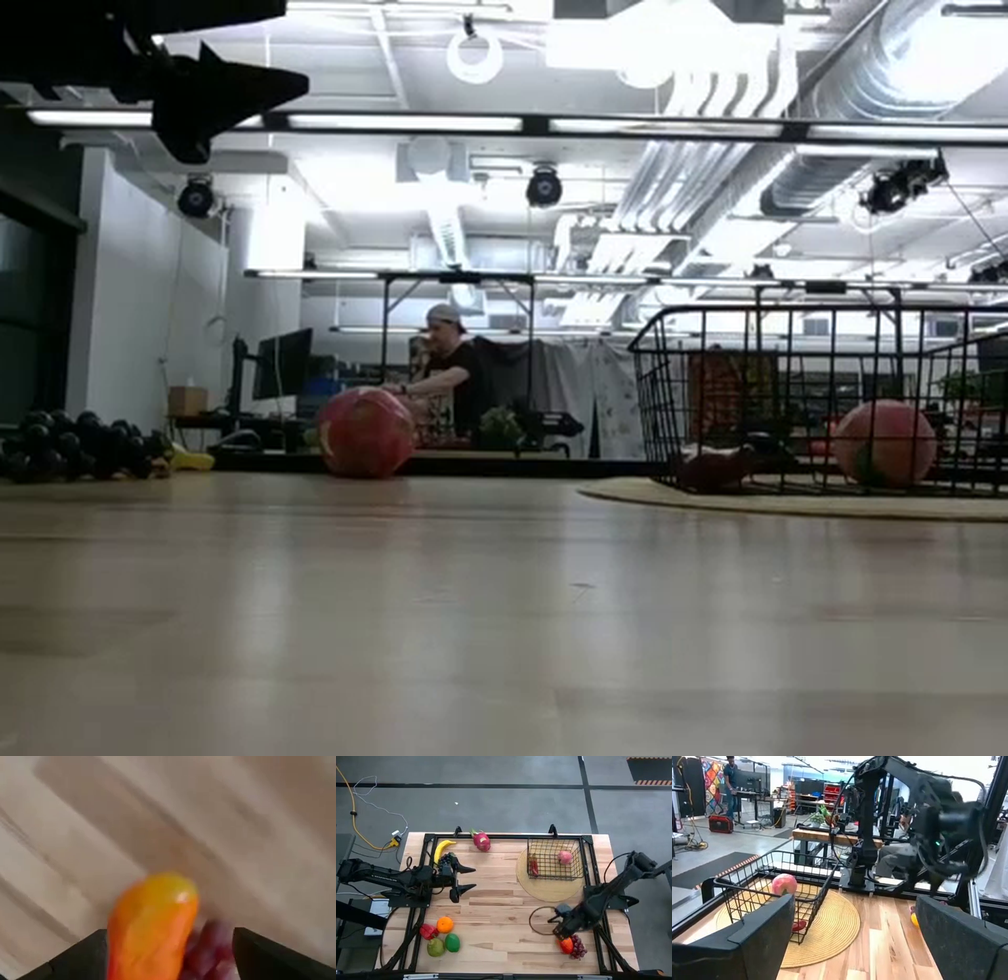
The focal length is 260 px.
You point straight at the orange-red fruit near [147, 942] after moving 0.013 meters left and 0.023 meters down.
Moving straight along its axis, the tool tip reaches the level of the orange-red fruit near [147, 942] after 0.035 meters.
